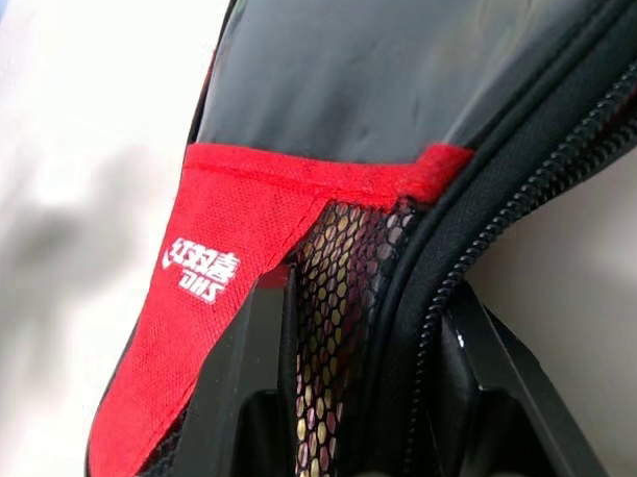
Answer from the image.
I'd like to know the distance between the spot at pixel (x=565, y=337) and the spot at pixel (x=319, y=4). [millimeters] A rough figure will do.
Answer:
109
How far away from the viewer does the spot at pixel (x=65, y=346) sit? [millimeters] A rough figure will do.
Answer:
215
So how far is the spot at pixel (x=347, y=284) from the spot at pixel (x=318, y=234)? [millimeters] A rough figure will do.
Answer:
20
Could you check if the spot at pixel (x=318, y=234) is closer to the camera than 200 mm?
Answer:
yes
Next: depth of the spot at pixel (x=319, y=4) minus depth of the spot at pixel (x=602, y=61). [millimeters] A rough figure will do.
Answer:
60
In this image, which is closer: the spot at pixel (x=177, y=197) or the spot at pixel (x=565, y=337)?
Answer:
spot at pixel (x=565, y=337)
